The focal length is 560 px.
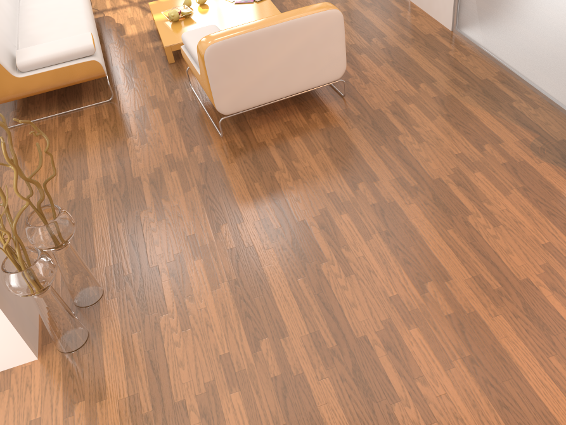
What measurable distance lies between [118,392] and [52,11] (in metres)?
3.57

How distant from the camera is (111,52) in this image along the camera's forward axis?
4.84 meters

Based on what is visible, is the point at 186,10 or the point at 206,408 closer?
the point at 206,408

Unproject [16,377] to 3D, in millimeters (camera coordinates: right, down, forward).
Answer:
(-1164, 721, 2490)

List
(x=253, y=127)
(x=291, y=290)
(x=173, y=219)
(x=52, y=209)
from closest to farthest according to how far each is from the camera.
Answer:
(x=52, y=209) < (x=291, y=290) < (x=173, y=219) < (x=253, y=127)

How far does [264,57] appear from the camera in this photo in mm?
3395

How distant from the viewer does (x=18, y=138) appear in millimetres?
3977

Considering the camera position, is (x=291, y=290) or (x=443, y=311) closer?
(x=443, y=311)

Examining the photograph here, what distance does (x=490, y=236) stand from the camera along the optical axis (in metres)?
2.74

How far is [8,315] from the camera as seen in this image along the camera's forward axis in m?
2.37

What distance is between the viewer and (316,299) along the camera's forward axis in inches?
102

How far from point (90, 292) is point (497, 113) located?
102 inches

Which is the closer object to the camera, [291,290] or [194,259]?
[291,290]

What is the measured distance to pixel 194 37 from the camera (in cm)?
384

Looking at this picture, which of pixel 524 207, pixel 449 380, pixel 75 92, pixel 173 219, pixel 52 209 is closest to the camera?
pixel 449 380

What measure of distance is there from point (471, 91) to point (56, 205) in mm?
2682

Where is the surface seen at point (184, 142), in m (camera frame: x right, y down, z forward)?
(-0.64, -0.46, 3.69)

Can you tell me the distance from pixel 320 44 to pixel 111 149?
4.99 ft

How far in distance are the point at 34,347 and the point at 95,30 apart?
2874 millimetres

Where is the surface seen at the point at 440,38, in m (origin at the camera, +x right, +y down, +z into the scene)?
(1.22, -1.35, 4.31)

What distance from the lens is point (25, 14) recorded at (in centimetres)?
472

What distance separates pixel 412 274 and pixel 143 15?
13.1 feet

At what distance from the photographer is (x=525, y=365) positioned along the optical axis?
7.27ft
